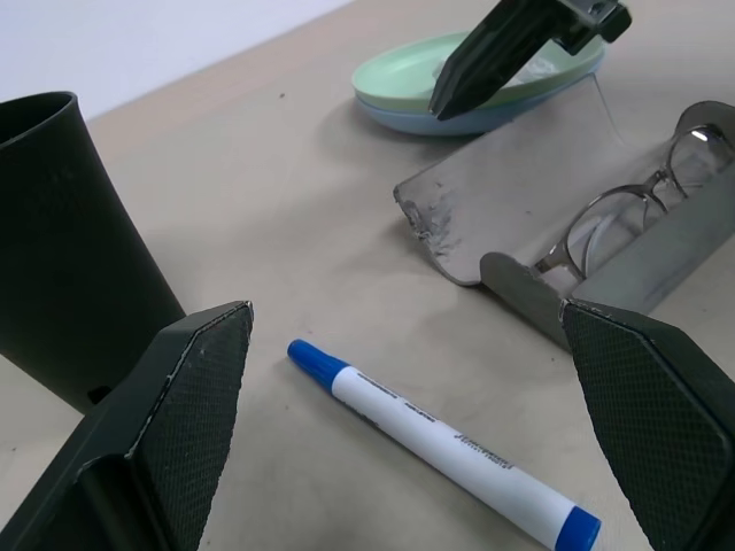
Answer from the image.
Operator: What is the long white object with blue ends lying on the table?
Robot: It is a marker pen.
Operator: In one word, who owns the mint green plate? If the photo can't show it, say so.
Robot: Unknown
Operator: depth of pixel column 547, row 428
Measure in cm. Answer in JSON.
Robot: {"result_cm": 13.6}
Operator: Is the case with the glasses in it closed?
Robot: No, it's open.
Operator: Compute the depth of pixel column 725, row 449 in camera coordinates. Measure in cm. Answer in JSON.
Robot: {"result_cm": 5.6}
